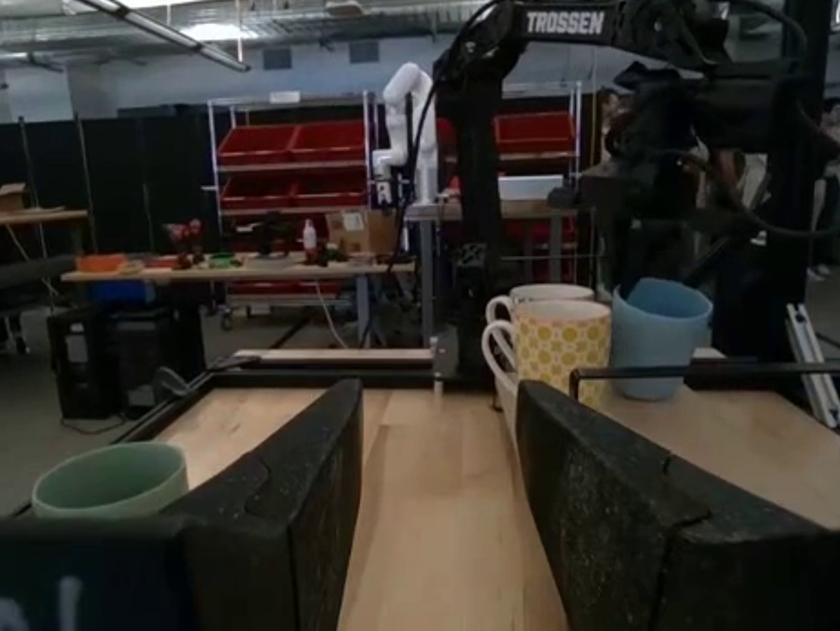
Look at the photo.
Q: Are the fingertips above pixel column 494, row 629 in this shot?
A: Yes.
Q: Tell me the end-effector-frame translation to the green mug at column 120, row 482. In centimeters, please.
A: Left 19.6 cm, then down 18.7 cm, then forward 23.2 cm.
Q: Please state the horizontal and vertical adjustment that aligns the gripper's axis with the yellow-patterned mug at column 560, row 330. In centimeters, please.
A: Right 12.7 cm, then down 13.1 cm.
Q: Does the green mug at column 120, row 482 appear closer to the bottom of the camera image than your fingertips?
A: Yes.
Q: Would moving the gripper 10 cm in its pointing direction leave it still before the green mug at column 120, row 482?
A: Yes.
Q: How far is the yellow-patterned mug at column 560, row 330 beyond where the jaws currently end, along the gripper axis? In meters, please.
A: 0.366 m.
